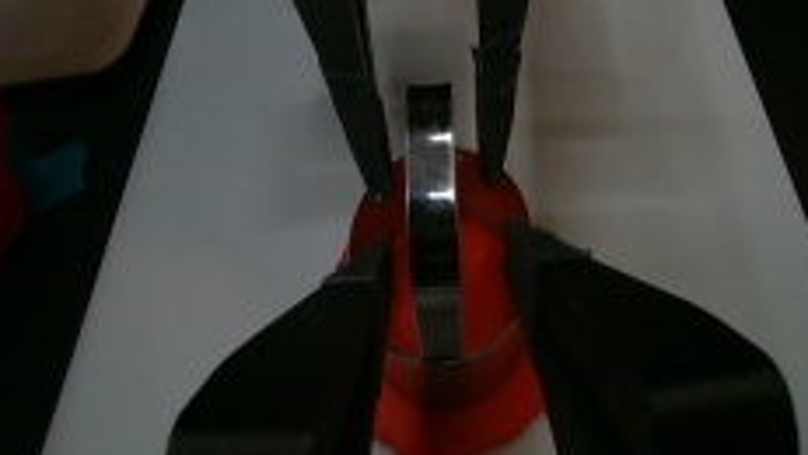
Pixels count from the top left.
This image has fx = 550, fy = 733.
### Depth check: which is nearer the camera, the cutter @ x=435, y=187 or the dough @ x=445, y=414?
the cutter

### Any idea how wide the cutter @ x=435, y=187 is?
1.1 centimeters

